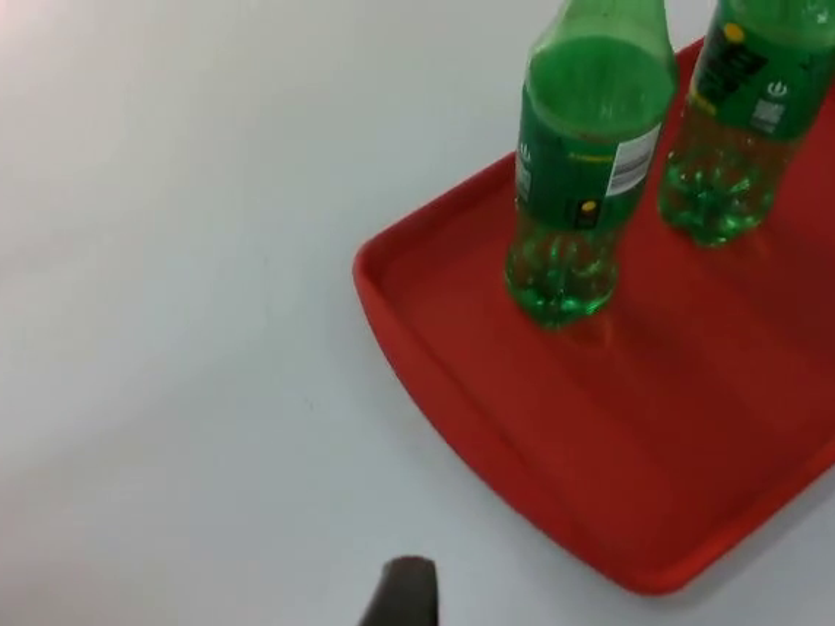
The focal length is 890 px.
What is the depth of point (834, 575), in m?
0.440
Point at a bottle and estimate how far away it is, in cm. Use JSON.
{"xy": [771, 54], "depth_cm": 40.0}
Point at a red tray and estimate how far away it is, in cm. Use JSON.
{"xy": [648, 431], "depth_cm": 47.7}
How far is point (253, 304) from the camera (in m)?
0.527
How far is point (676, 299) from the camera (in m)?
0.517
